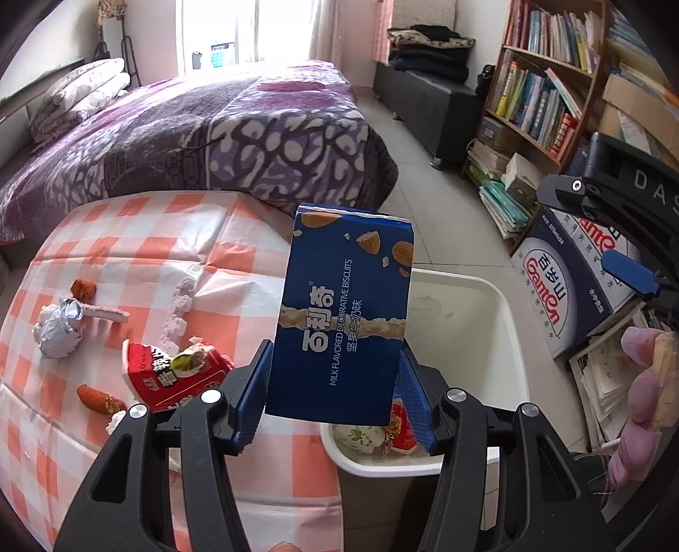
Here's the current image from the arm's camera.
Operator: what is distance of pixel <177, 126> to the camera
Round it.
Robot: It's about 36cm away.
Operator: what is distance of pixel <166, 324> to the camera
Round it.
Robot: It's about 21cm away.
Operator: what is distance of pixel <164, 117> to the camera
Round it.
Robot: It's about 41cm away.
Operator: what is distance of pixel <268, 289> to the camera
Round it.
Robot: It's about 28cm away.
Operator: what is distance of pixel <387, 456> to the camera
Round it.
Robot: It's about 37cm away.
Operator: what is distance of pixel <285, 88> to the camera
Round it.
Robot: It's about 51cm away.
